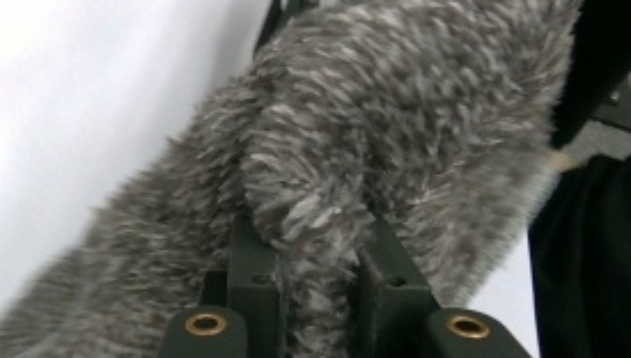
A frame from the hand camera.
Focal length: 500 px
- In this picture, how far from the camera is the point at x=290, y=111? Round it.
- 9 cm.
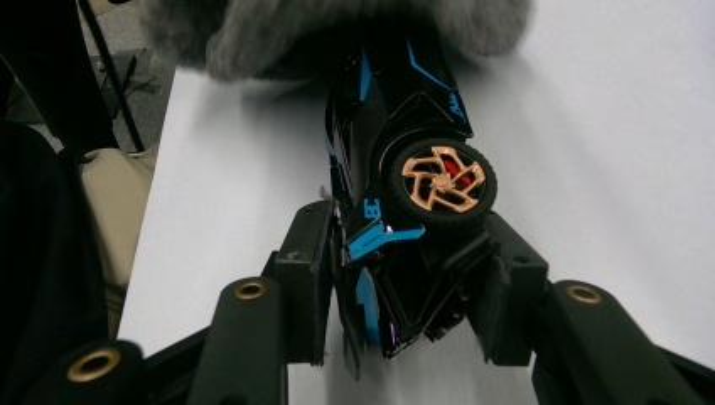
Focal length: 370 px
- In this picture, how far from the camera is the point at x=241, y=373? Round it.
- 5 cm.
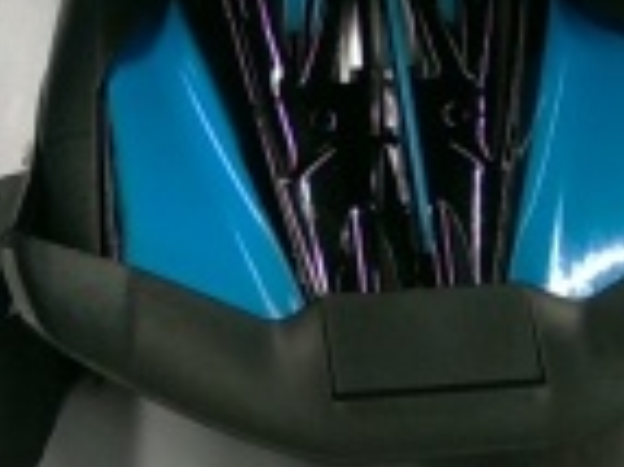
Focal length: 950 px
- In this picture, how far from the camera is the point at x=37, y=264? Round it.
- 7 cm.
